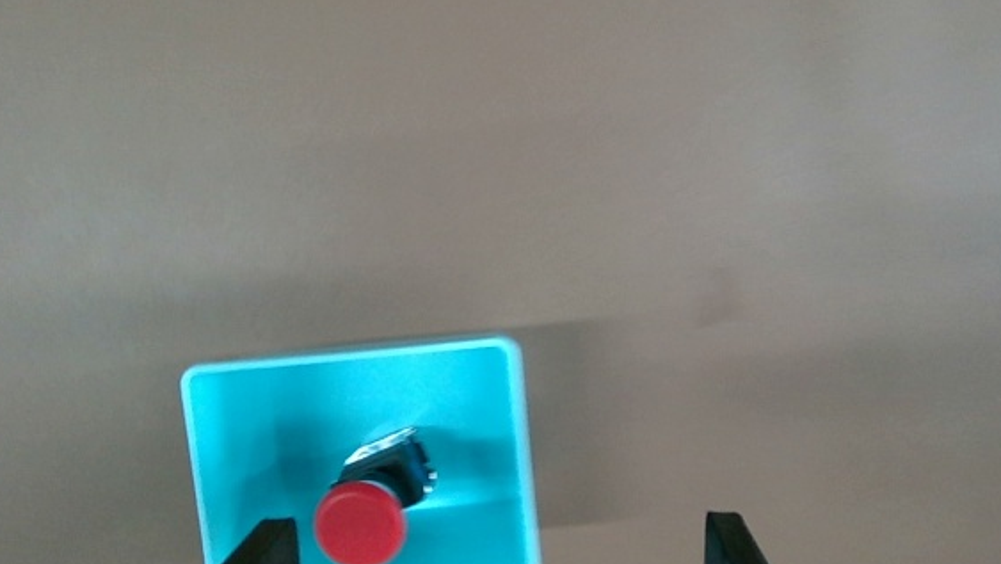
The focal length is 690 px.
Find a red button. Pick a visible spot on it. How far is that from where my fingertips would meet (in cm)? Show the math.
Where the fingertips would meet: at (506, 531), depth ≈ 16.4 cm
Red button: at (360, 520), depth ≈ 28.8 cm
Forward = object depth − fingertip depth = 28.8 − 16.4 = 12.4 cm
Right of the fingertips ≈ -6.9 cm
Down from the fingertips ≈ 4.2 cm
Distance = √(forward² + right² + down²) = √(12.4² + (-6.9)² + 4.2²) = 14.8 cm
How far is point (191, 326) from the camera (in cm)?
35.8
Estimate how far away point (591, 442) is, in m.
0.37
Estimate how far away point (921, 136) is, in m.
0.36
